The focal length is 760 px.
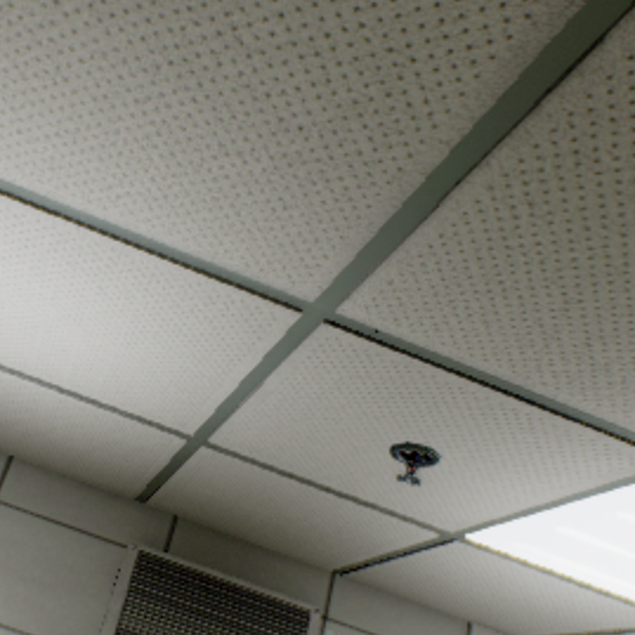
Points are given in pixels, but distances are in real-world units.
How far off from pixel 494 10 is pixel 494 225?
426mm

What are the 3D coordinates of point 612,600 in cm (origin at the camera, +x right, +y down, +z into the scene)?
(107, 108, 305)

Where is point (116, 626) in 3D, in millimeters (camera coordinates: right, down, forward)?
(-869, 1342, 3069)

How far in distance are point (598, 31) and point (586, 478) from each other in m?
1.41

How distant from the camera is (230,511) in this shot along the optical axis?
10.4 feet

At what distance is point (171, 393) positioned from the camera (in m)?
2.28

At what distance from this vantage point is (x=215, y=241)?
5.28ft

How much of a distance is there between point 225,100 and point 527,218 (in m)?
0.56

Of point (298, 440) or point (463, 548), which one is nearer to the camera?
point (298, 440)

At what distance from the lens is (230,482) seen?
286 cm

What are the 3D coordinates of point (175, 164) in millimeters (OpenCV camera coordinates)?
(-277, -286, 1429)

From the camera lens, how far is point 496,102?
124 cm

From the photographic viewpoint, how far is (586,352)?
1719 mm

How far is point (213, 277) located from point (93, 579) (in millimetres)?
2024

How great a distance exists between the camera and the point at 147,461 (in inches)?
112

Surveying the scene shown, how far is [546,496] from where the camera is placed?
237 cm

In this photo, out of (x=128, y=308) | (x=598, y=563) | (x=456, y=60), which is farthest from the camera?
(x=598, y=563)

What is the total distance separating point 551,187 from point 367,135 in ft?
1.01

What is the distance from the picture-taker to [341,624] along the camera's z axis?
139 inches

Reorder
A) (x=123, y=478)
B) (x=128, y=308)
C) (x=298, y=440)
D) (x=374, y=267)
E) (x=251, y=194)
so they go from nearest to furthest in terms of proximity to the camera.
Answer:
1. (x=251, y=194)
2. (x=374, y=267)
3. (x=128, y=308)
4. (x=298, y=440)
5. (x=123, y=478)

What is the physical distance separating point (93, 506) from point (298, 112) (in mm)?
2526

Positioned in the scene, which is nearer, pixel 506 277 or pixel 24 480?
pixel 506 277

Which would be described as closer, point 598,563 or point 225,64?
point 225,64
